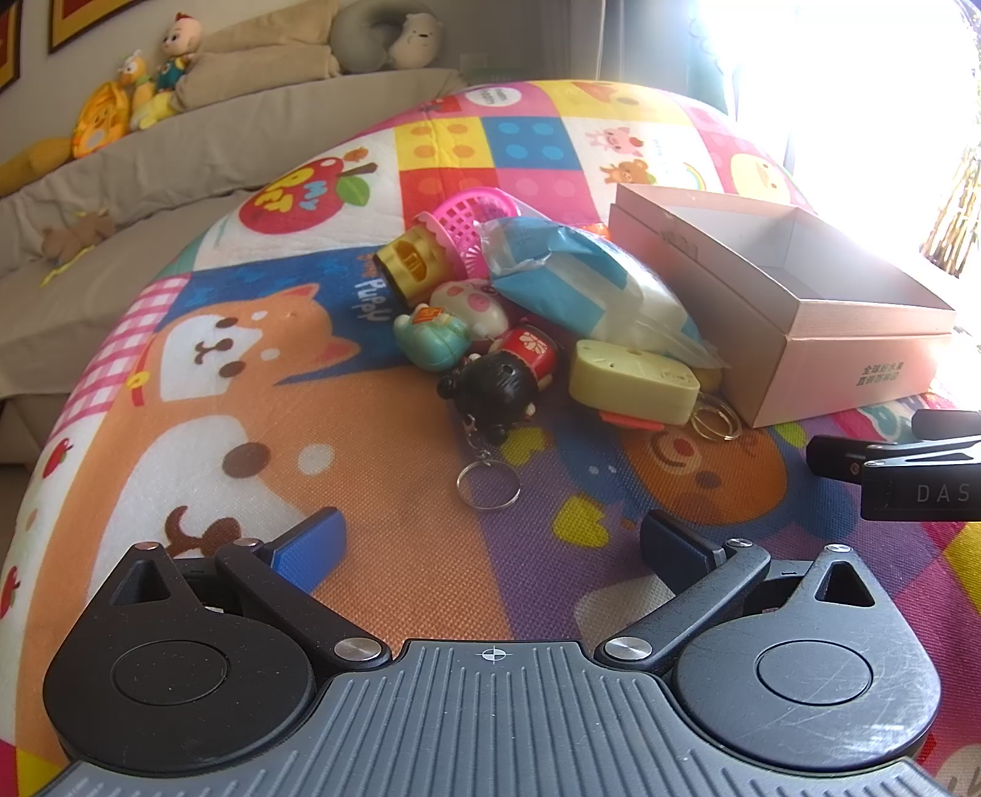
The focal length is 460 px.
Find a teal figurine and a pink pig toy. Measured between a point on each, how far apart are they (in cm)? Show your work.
Teal figurine: at (433, 341), depth ≈ 21.1 cm
Pink pig toy: at (473, 301), depth ≈ 21.8 cm
Offset in the image plane ≈ 2.7 cm
Depth offset = 21.8 − 21.1 = 0.7 cm
Total distance = √(offset in the image plane² + depth offset²) = √(2.7² + 0.7²) = 2.8 cm
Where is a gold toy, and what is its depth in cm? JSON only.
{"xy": [414, 267], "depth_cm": 26.5}
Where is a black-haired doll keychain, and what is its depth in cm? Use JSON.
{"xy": [500, 381], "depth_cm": 18.1}
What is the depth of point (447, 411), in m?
0.208
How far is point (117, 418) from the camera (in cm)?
19.6
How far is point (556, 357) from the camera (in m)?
0.209
